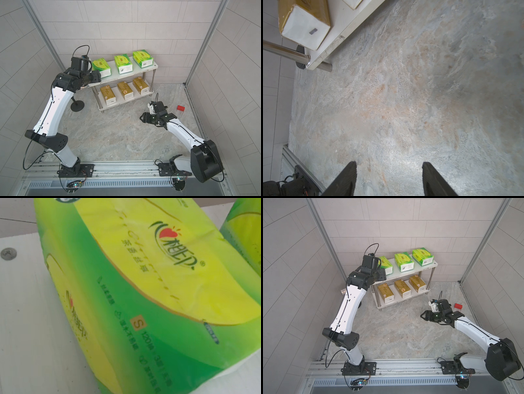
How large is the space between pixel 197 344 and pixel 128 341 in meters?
0.029

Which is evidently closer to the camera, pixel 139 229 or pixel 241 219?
pixel 139 229

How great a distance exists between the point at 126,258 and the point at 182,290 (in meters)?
0.031

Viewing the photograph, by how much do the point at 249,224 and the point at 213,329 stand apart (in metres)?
0.131

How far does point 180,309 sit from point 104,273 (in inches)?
1.52

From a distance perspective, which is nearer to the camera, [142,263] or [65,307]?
[142,263]

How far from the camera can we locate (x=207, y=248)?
123 millimetres

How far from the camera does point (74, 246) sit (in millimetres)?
112

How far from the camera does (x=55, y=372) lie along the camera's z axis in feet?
0.460

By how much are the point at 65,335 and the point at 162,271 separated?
3.33 inches

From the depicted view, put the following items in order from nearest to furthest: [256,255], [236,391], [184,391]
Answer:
[184,391] → [236,391] → [256,255]

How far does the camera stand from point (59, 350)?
148 mm

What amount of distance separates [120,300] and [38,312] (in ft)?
0.292

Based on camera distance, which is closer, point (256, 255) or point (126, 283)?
point (126, 283)

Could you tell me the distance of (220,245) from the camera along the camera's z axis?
0.127m

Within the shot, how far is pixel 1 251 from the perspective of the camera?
18.7 cm

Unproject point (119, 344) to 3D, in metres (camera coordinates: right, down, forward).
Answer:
(-0.005, 0.019, 0.091)

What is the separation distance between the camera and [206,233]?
13.1cm

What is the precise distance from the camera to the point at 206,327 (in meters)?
0.096

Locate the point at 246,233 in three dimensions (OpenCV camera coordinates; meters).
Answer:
(0.100, -0.049, 0.190)

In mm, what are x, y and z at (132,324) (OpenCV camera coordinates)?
(1, 12, 93)

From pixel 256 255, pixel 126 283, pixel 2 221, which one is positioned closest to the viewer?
pixel 126 283

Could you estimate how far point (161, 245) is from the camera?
119mm
